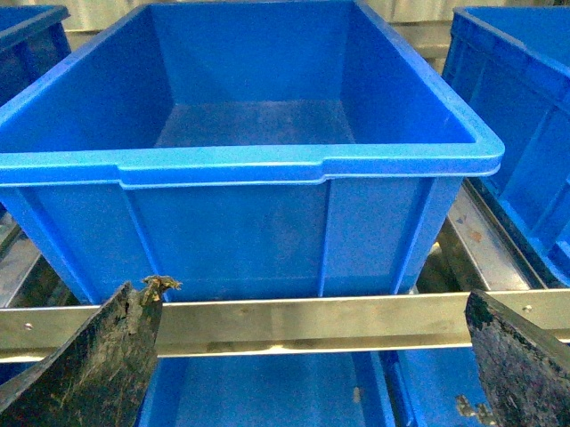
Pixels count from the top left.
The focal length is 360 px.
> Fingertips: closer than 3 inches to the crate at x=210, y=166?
no
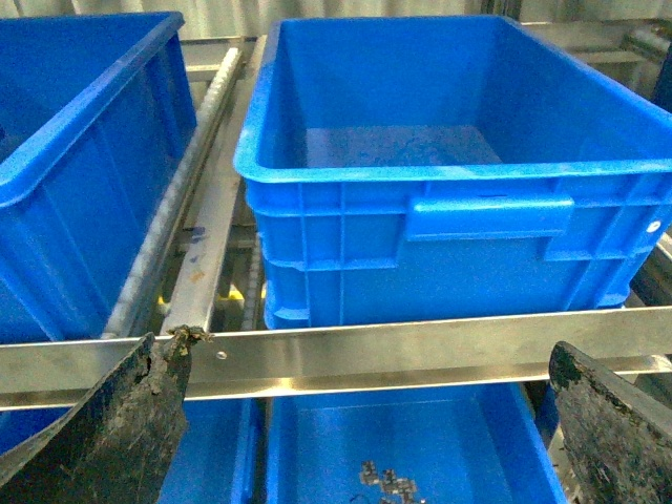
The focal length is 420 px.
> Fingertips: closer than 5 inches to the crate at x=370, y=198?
no
